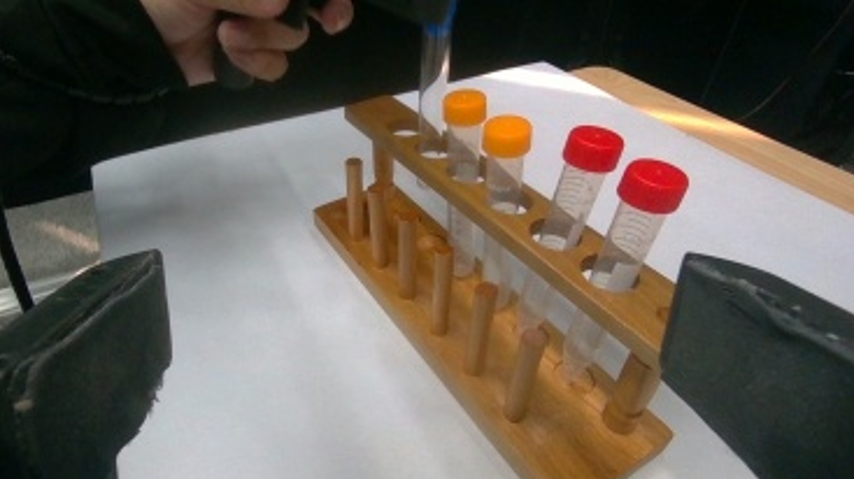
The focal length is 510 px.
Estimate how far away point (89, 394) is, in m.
0.065
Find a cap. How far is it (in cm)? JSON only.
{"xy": [652, 189], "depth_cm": 17.3}
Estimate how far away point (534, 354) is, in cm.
20.1
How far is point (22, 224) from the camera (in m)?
1.451
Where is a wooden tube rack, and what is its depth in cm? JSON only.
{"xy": [582, 433], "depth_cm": 22.7}
